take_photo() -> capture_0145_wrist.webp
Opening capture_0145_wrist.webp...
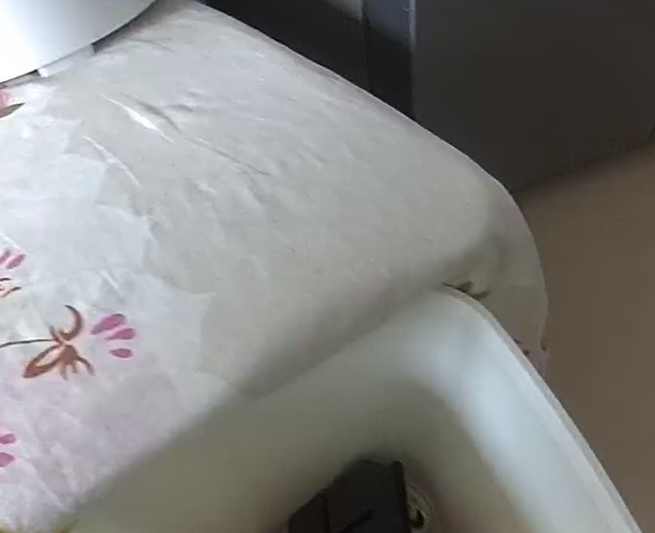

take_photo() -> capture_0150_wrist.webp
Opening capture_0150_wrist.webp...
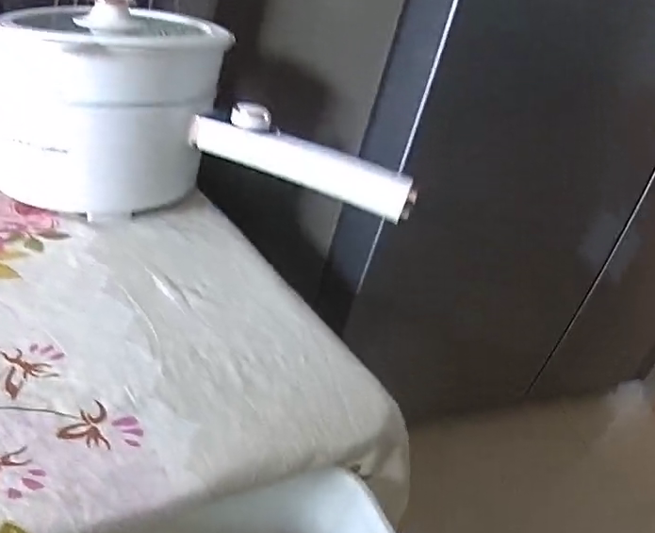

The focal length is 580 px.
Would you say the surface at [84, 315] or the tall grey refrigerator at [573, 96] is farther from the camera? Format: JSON {"result": "tall grey refrigerator at [573, 96]"}
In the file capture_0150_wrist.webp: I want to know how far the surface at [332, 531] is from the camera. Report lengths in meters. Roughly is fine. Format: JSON {"result_m": 0.40}
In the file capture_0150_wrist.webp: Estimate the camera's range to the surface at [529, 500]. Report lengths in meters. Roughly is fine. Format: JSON {"result_m": 0.77}
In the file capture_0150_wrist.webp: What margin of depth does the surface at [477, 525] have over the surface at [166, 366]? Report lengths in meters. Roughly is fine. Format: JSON {"result_m": 0.34}
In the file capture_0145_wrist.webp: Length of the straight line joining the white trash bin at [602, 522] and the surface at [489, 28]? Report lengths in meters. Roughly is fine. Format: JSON {"result_m": 0.38}
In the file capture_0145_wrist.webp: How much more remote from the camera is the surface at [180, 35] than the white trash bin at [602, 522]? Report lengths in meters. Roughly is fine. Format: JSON {"result_m": 0.17}
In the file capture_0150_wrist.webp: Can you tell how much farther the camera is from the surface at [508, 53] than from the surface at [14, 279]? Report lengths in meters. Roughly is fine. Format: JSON {"result_m": 0.09}
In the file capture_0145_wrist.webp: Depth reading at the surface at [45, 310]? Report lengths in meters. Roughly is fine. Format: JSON {"result_m": 0.24}
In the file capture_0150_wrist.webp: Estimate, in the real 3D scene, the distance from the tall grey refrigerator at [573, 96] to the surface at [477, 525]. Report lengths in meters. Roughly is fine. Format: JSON {"result_m": 0.55}
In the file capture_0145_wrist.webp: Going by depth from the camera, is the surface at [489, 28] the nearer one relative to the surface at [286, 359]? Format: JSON {"result": false}
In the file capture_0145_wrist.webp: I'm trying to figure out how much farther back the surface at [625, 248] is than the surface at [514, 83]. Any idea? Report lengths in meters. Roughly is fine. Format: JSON {"result_m": 0.13}
